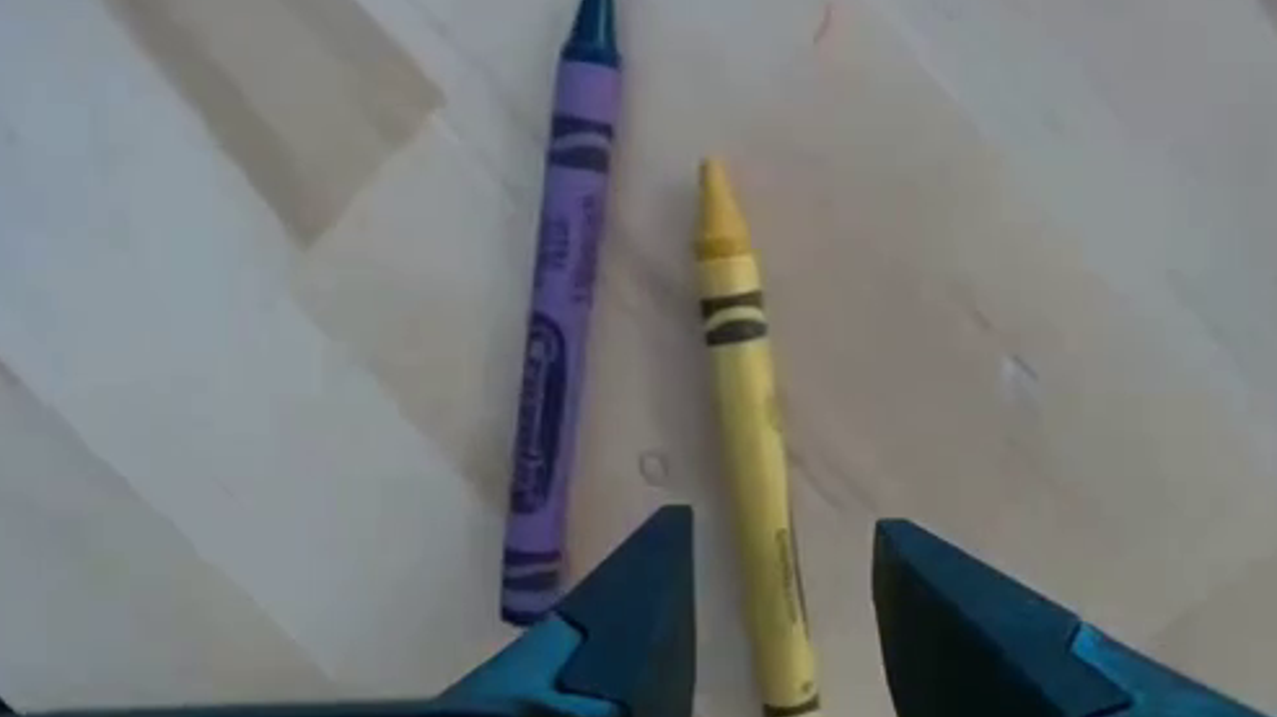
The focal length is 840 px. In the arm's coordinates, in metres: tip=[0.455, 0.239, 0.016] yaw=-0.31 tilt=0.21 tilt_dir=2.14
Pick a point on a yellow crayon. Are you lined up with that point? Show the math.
Yellow crayon: at (749, 467)
Going straight down, the gripper lands at: (809, 508)
Gap right in the picture ≈ -0.009 m
Gap up in the picture ≈ 0.008 m
Picture right, in the arm's axes = (cos(yaw), sin(yaw)) = (cos(-0.31), sin(-0.31)) = (0.952, -0.305)
Picture up, in the arm's axes = (-sin(yaw), cos(yaw)) = (0.305, 0.952)
Move = gap right × picture right + gap up × picture up = -0.009 × (0.952, -0.305) + 0.008 × (0.305, 0.952) = (-0.006, 0.010) m
Goal = tip + move = (0.455, 0.239) + (-0.006, 0.010) = (0.449, 0.249) m
Length of the move = √((-0.006)² + 0.010²) = 0.012 m
Lined up (within 0.02 m)? 0.012 < 0.02, so yes
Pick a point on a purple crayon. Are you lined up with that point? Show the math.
Purple crayon: at (550, 304)
Going straight down, the gripper lands at: (809, 508)
Gap right in the picture ≈ -0.037 m
Gap up in the picture ≈ 0.029 m
Picture right, in the arm's axes = (cos(yaw), sin(yaw)) = (cos(-0.31), sin(-0.31)) = (0.952, -0.305)
Picture up, in the arm's axes = (-sin(yaw), cos(yaw)) = (0.305, 0.952)
Move = gap right × picture right + gap up × picture up = -0.037 × (0.952, -0.305) + 0.029 × (0.305, 0.952) = (-0.026, 0.039) m
Goal = tip + move = (0.455, 0.239) + (-0.026, 0.039) = (0.429, 0.278) m
Length of the move = √((-0.026)² + 0.039²) = 0.047 m
Lined up (within 0.02 m)? 0.047 ≥ 0.02, so no
